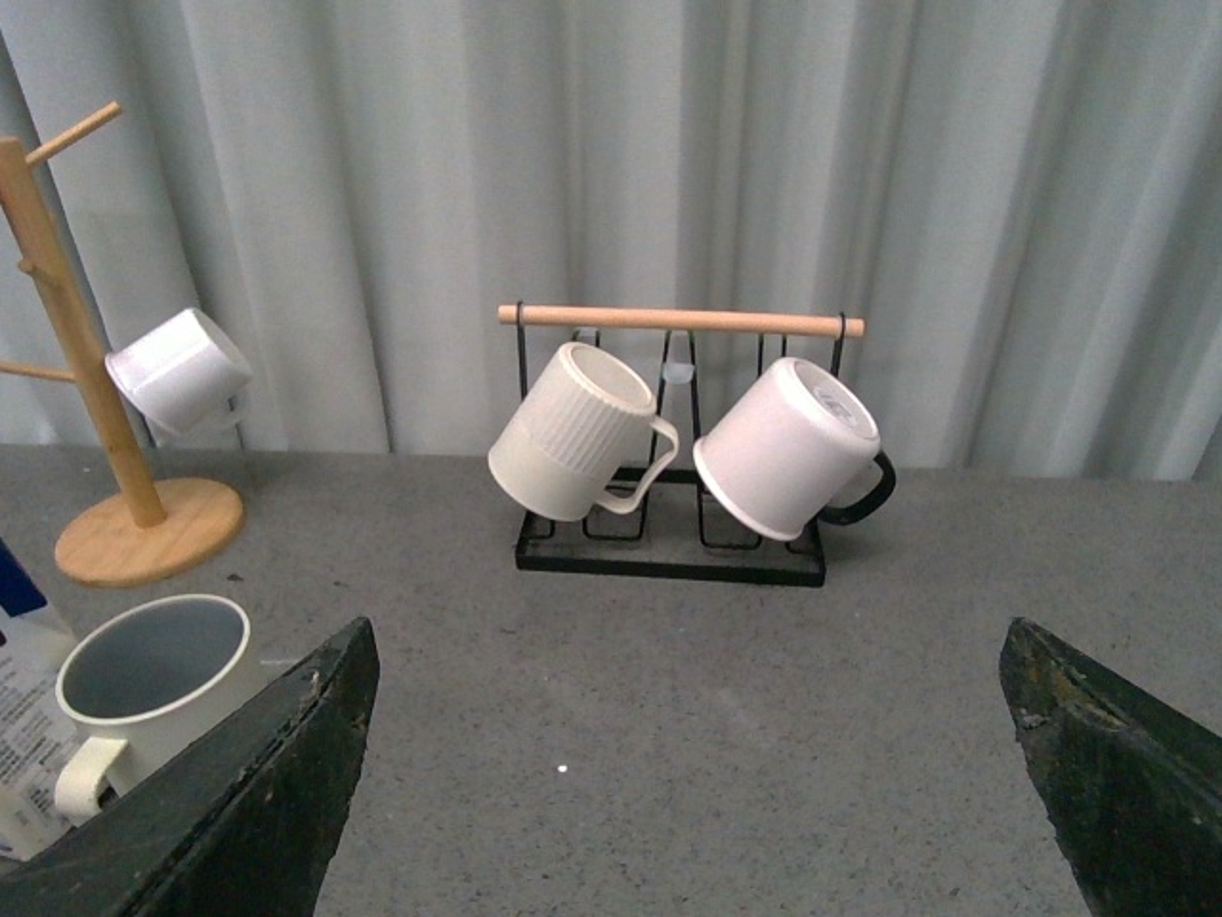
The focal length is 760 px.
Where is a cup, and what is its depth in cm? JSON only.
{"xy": [587, 411], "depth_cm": 47.6}
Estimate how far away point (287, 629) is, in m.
0.51
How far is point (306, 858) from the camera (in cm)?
8.0
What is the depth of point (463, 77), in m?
0.53
